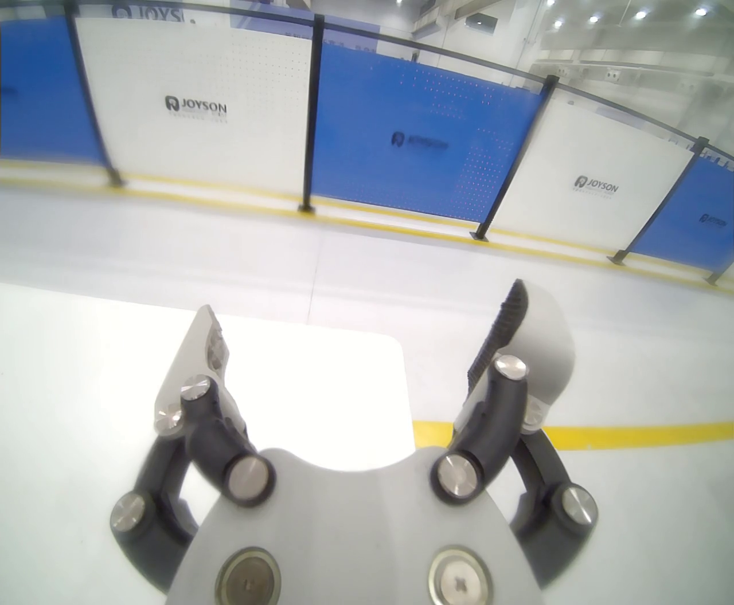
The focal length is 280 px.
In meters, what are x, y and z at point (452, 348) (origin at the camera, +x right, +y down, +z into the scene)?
(0.439, 0.285, 1.344)

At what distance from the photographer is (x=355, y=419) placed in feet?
1.227

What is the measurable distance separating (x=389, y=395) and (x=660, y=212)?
128.41 inches

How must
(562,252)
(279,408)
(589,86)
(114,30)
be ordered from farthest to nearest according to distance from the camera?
(562,252)
(589,86)
(114,30)
(279,408)

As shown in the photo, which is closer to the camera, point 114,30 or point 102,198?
point 114,30

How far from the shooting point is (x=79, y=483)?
0.265m

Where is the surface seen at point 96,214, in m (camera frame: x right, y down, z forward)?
(-1.725, -0.487, 1.681)

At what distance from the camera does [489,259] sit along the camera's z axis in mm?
2001

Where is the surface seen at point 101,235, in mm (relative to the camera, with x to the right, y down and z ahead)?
(-1545, -320, 1544)

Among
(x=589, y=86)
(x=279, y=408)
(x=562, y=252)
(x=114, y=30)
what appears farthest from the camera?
(x=562, y=252)

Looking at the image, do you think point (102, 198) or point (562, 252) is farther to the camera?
point (562, 252)

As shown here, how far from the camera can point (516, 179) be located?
2.061 m

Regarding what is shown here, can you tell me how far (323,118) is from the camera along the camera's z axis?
177.3cm

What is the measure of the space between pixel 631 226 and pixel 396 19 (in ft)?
8.443

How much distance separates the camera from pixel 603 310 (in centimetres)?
173.2

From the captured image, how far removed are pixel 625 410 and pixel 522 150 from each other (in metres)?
1.722

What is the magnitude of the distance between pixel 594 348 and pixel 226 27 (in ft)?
9.002

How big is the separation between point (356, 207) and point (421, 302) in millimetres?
1027

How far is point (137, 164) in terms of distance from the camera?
1.946 m

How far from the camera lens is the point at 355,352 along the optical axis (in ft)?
1.500

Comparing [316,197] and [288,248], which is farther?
[316,197]

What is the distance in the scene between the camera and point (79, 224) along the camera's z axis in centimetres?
158.7

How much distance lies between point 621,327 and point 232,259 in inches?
94.30
